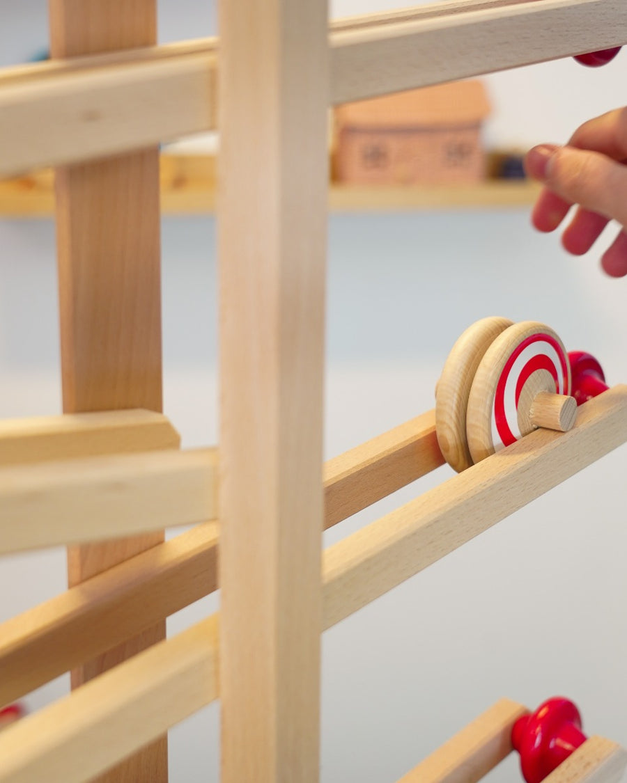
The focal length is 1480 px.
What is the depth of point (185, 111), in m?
0.469
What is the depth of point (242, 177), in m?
0.473
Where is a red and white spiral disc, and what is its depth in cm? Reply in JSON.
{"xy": [513, 385], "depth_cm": 64.2}
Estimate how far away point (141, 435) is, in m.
0.548
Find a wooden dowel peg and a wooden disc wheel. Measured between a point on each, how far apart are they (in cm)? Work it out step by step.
Wooden dowel peg: pixel (553, 411), depth ~ 63.6 cm
Wooden disc wheel: pixel (461, 388), depth ~ 64.1 cm
Difference across the image ~ 4.1 cm
Depth difference = 64.1 - 63.6 = 0.5 cm
Distance = sqrt(difference across the image**2 + depth difference**2) = sqrt(4.1**2 + 0.5**2) = 4.1 cm
